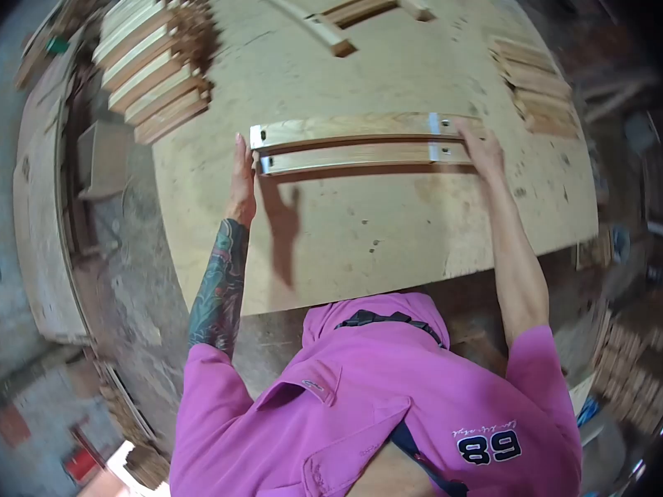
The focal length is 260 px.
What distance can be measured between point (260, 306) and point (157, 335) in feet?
5.988

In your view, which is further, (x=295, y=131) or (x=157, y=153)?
(x=157, y=153)

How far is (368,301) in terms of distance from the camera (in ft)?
1.735

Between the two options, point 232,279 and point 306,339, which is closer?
point 232,279

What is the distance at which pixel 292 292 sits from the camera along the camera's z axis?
21.38 inches

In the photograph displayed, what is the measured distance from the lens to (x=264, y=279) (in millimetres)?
542

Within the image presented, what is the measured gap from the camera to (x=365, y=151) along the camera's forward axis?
45.7 cm

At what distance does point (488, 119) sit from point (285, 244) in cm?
56.0

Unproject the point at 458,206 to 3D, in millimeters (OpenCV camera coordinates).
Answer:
(275, -92, 498)

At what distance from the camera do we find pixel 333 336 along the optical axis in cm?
40.3

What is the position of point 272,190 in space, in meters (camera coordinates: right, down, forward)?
(-0.122, -0.121, 0.514)

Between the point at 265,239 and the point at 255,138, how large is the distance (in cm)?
21.2

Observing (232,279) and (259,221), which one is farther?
(259,221)

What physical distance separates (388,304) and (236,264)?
1.044 feet

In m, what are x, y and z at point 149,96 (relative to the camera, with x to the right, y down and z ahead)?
(-0.425, -0.377, 0.415)

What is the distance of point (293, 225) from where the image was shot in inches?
20.62

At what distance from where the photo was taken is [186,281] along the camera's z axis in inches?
22.23

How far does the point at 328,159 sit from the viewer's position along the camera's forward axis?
460 millimetres

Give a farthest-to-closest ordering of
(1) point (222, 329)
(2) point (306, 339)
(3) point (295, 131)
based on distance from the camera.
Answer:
(2) point (306, 339)
(3) point (295, 131)
(1) point (222, 329)

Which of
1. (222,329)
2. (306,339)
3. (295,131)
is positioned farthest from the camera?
(306,339)

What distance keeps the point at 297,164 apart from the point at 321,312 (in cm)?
31.5

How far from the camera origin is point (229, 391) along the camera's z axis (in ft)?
0.816

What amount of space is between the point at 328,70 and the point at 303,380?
585 millimetres
